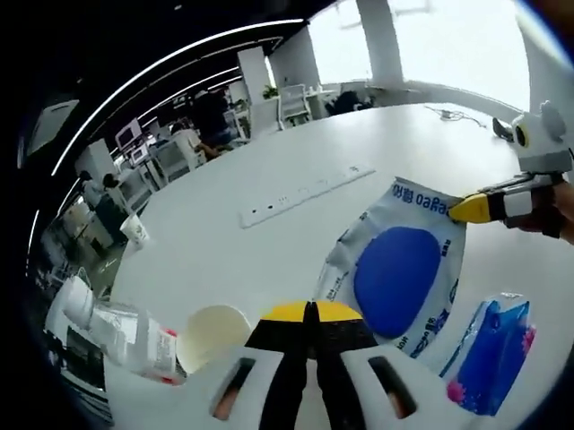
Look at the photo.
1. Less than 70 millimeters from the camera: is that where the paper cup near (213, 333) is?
No.
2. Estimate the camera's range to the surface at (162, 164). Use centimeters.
186.5 centimeters.
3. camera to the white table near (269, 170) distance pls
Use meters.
The depth is 0.496 meters.
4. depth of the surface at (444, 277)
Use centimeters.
About 14.3 centimeters.
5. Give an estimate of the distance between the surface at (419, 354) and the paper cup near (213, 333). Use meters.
Estimated: 0.187 meters.
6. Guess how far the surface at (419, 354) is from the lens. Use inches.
4.8 inches.
